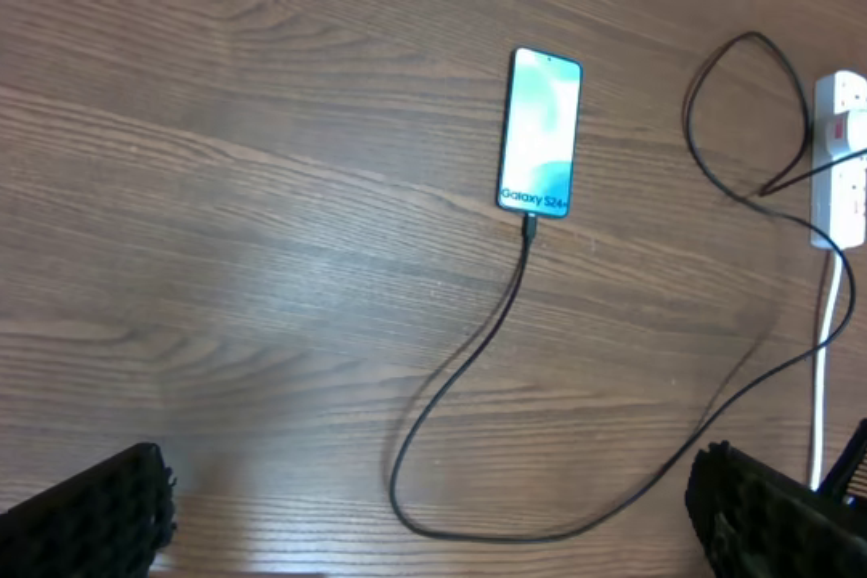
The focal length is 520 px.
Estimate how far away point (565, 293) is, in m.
0.52
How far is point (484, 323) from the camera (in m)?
0.49
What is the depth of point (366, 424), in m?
0.46
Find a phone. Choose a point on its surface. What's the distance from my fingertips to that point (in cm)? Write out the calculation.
Where the fingertips would meet: at (415, 474), depth ≈ 9.5 cm
Phone: at (538, 146), depth ≈ 49.7 cm
Ahead = object depth - fingertip depth = 49.7 - 9.5 = 40.2 cm
Right of the fingertips ≈ 11.4 cm
Down from the fingertips ≈ -17.0 cm
Straight-line distance = √(ahead² + right² + down²) = √(40.2² + 11.4² + (-17.0)²) = 45.1 cm
